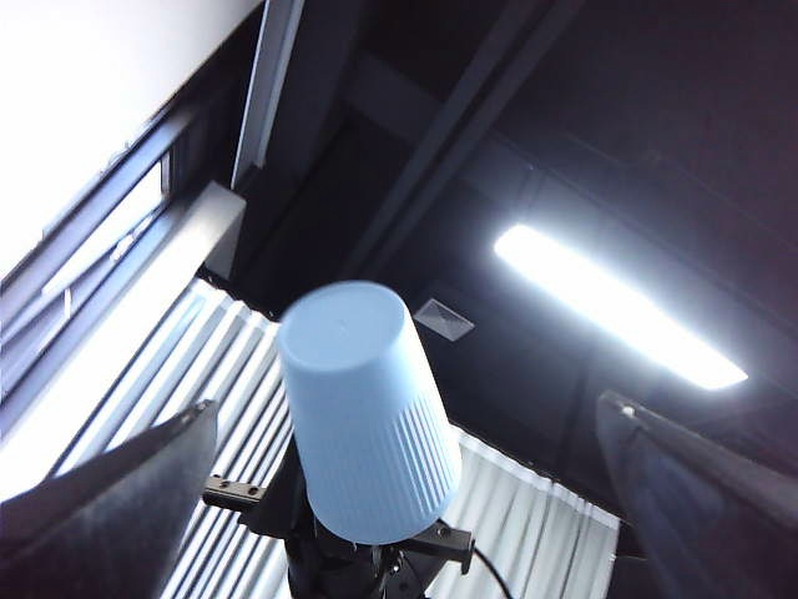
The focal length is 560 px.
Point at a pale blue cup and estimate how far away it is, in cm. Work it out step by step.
Position in the image: (378, 448)
Opposite edges: (341, 282), (398, 539)
Size in the image = √((398 − 341)² + (539 − 282)²) = 263 px
True size ≈ 12.4 cm
Depth = focal length × true size / size in the image = 560 × 12.4 / 263 = 26.4 cm
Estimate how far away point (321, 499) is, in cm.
26.2
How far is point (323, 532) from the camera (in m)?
0.326
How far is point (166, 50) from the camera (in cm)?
148.6
